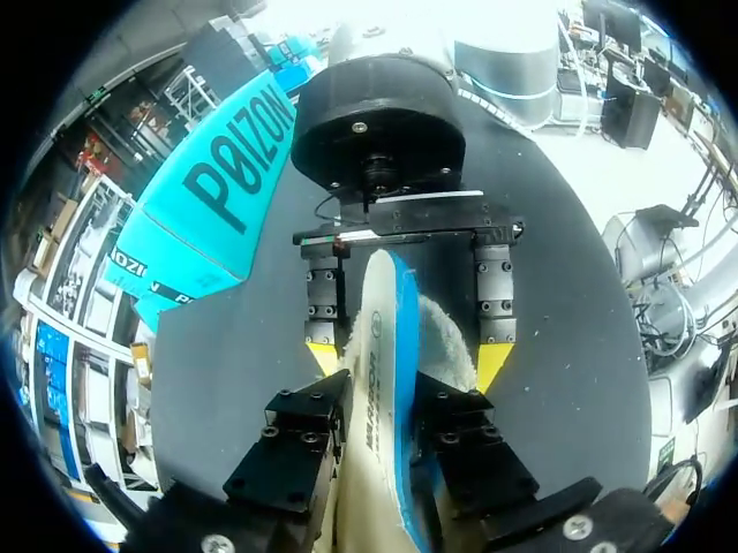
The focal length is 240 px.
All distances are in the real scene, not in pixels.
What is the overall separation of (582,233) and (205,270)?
0.37m

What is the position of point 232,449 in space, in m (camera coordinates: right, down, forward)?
(-0.154, 0.168, 0.173)

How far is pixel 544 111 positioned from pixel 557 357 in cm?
24.7

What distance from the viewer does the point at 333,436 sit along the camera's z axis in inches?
3.02

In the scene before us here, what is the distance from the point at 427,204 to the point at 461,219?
0.02m

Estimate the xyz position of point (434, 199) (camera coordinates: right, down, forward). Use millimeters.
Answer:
(26, -44, 115)

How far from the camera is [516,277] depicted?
0.16m

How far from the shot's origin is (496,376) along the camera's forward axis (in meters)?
0.14

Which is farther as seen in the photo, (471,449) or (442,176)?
(442,176)

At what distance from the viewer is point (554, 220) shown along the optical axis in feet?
0.54

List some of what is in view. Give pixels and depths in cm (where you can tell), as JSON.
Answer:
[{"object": "shoe", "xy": [444, 340]}, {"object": "insole", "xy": [374, 379], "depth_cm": 10.5}, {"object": "black table", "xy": [230, 368], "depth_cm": 21.4}]

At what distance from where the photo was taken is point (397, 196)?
0.394 ft

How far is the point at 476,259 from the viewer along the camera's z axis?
0.12 meters

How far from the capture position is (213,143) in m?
0.20

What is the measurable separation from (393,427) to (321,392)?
33 mm

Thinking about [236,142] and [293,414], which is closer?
[293,414]

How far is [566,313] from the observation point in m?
0.14

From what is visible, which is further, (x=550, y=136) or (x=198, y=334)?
(x=198, y=334)
